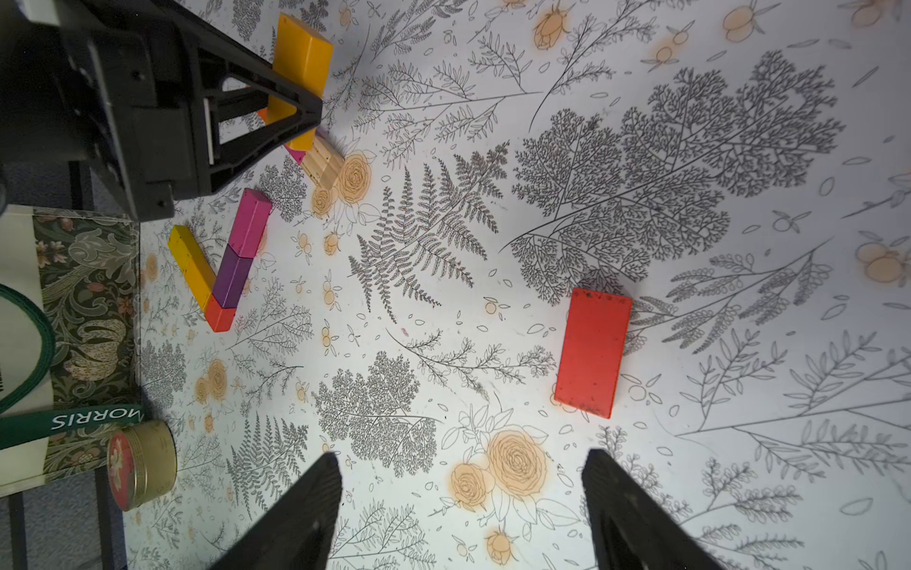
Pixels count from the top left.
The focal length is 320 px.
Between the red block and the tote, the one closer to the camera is the red block.
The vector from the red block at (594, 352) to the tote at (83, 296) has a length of 64 cm.
